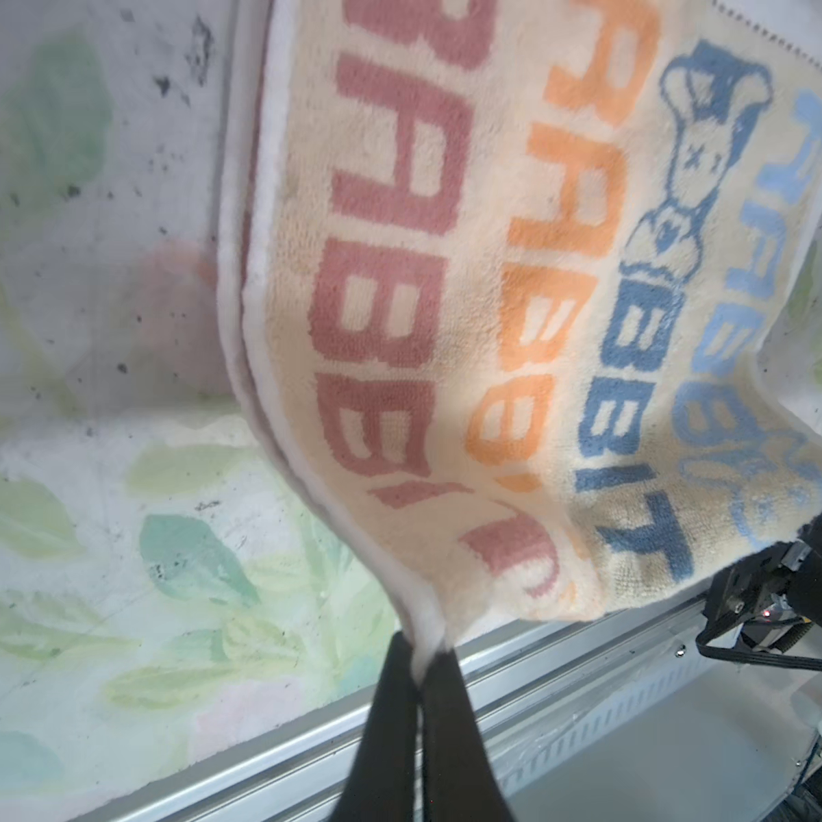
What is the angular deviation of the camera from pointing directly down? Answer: 34°.
